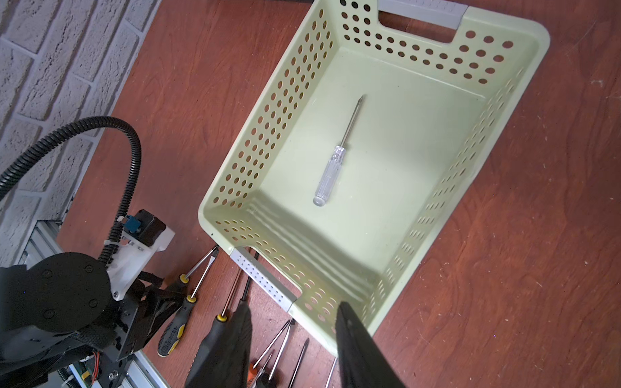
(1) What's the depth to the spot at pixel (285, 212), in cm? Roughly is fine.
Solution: 31 cm
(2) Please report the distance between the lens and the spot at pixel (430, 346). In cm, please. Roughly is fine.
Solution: 25 cm
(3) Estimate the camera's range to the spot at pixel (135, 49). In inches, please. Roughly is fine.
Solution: 21 in
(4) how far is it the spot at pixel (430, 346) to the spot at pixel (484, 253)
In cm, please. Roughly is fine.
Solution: 11 cm
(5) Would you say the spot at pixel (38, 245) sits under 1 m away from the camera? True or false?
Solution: true
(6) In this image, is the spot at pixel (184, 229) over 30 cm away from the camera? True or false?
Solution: true
